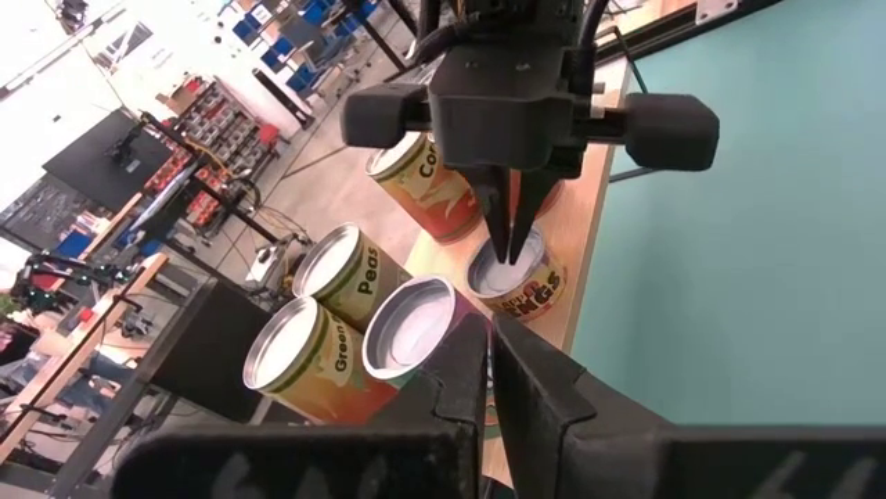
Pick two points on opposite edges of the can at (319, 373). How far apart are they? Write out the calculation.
Actual size: about 5.9 cm
Opposite edges: (294, 409), (352, 330)
Apparent size = sqrt((352 - 294)^2 + (409 - 330)^2) = 98 px
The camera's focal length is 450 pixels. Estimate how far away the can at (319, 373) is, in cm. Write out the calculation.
Distance = focal length * actual size / apparent size = 450 * 5.9 / 98 = 27.1 cm
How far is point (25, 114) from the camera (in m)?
3.717
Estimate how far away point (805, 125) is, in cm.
43.0
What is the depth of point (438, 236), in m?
0.420
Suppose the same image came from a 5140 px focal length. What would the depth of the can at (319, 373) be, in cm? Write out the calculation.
Distance = focal length * actual size / apparent size = 5140 * 5.9 / 98 = 309.4 cm
